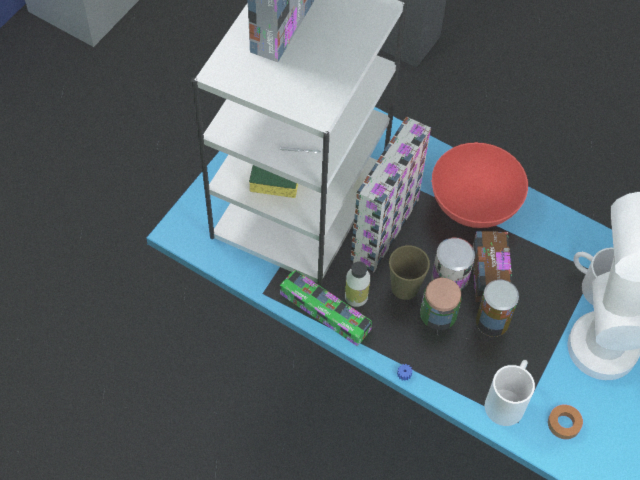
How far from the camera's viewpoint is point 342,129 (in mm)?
2118

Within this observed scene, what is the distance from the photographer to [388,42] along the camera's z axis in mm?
3671

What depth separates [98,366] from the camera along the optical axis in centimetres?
314.3

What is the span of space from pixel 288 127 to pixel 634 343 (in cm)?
74.7

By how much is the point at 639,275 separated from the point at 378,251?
0.57 m

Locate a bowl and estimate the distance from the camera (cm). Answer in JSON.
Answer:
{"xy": [479, 184], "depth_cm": 247.7}

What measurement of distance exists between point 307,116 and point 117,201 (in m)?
1.60

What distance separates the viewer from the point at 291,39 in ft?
6.59

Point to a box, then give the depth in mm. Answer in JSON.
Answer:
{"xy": [325, 307], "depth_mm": 2282}

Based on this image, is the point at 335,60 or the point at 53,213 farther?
the point at 53,213

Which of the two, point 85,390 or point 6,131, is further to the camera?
point 6,131

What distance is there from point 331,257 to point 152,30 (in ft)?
5.42

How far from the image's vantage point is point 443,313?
2239 millimetres

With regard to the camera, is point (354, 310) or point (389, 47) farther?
point (389, 47)

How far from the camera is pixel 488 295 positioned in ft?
7.25

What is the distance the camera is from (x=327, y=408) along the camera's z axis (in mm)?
3095

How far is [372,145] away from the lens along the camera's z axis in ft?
7.56

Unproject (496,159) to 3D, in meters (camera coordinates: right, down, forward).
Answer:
(0.372, -0.170, 2.456)

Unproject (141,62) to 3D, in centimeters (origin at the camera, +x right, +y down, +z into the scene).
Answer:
(-56.3, -56.0, 367.9)
